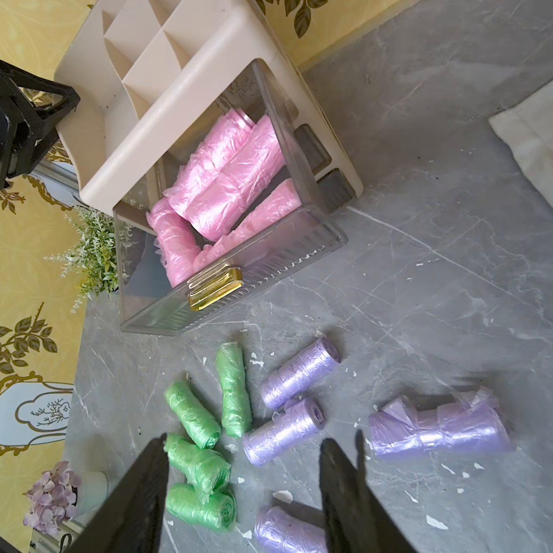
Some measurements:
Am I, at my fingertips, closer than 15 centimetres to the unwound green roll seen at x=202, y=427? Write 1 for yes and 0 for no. 0
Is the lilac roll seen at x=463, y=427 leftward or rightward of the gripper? Right
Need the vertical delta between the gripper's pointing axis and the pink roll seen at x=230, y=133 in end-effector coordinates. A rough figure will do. 7 centimetres up
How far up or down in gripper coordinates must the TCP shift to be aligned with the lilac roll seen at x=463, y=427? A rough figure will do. 13 centimetres down
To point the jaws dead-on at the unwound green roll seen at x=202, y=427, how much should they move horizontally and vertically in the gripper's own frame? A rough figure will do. 5 centimetres left / 27 centimetres down
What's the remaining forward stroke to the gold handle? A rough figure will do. 13 centimetres
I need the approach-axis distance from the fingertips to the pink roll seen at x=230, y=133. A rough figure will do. 22 centimetres
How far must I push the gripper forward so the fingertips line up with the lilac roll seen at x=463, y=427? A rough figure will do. 12 centimetres
